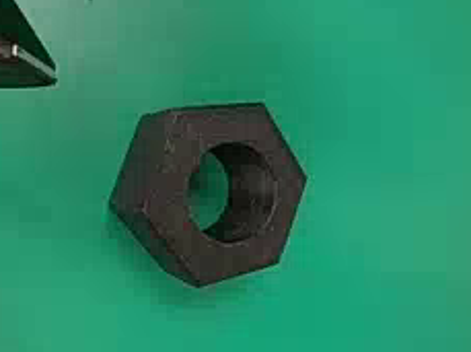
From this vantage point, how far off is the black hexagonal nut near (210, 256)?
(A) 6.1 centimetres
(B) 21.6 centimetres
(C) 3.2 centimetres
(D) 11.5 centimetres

(B) 21.6 centimetres

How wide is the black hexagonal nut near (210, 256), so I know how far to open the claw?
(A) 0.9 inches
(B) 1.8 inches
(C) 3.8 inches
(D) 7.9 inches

(C) 3.8 inches

